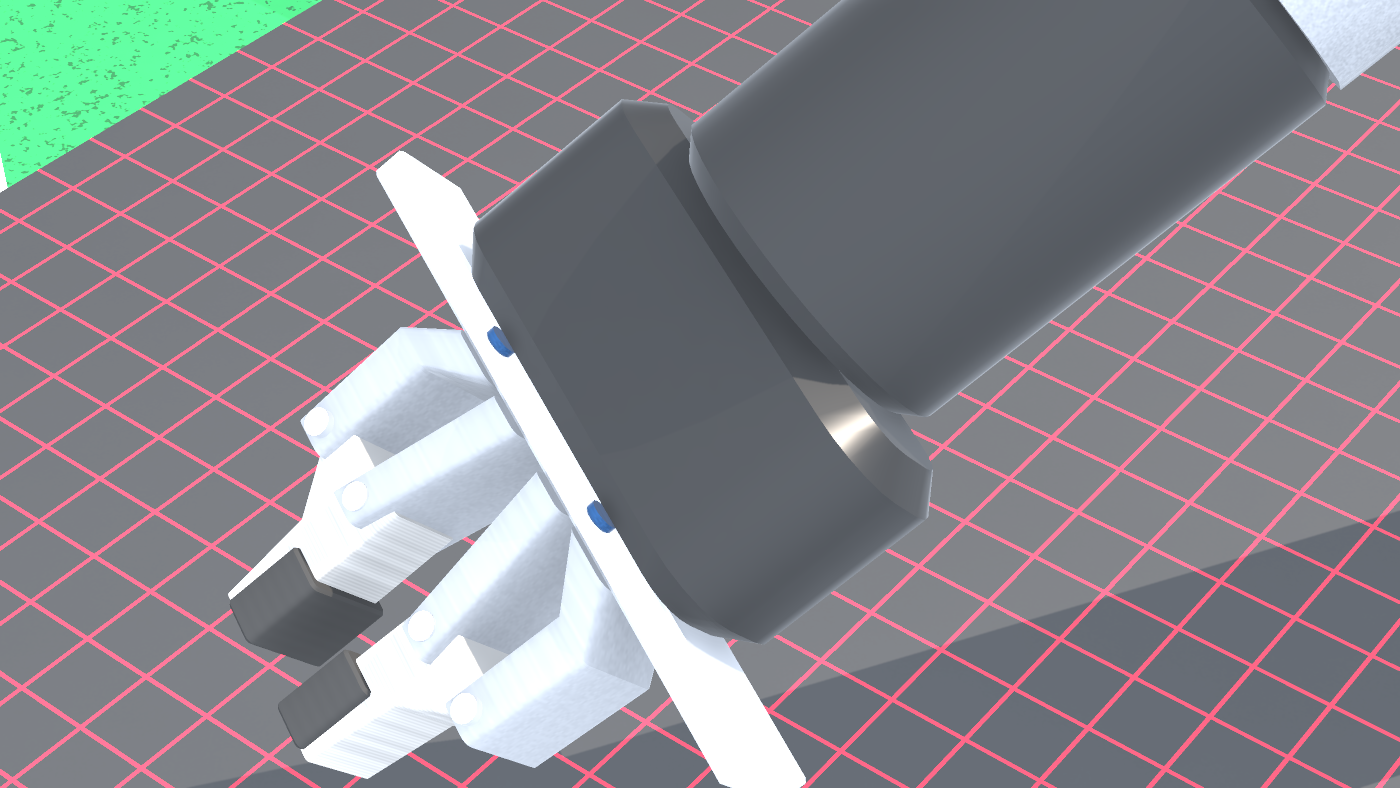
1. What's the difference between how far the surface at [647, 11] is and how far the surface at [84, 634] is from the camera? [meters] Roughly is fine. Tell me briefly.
My estimate is 0.19 metres.
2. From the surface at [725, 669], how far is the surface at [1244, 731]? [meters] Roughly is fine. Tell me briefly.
About 0.19 metres, straight-line.
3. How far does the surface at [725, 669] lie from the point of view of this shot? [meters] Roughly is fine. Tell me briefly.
Looks like 0.37 metres.
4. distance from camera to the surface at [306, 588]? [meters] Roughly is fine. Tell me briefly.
It's 0.40 metres away.
